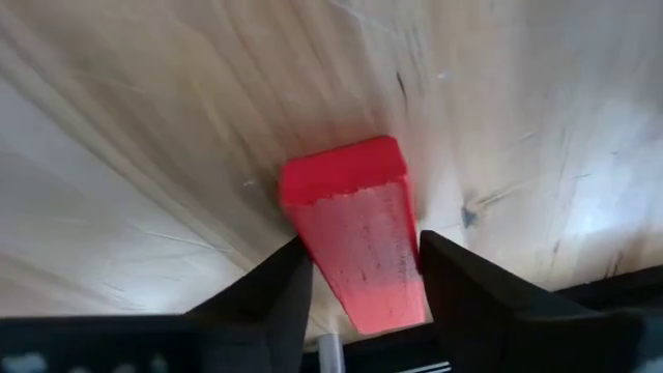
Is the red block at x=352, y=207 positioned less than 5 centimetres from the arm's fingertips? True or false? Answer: true
